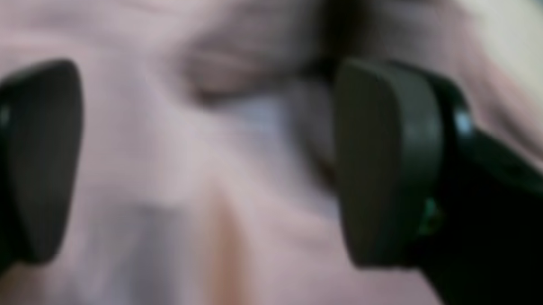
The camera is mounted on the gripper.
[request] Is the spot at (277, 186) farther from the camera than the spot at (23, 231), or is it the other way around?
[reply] spot at (277, 186)
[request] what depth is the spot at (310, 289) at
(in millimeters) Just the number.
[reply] 246
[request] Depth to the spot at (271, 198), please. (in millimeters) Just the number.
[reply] 244
